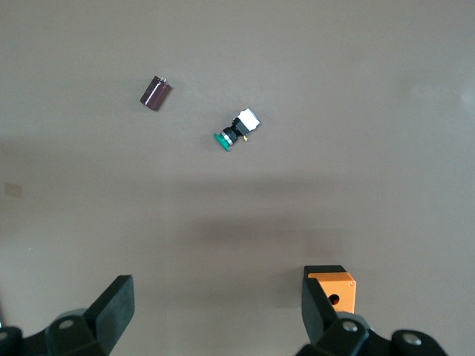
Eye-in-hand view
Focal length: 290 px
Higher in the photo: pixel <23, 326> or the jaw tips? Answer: The jaw tips.
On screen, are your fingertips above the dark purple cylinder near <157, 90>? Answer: No.
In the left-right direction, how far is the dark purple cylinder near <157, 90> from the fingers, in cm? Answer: Left 12.3 centimetres.
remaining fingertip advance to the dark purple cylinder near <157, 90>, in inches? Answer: 13.4 inches.
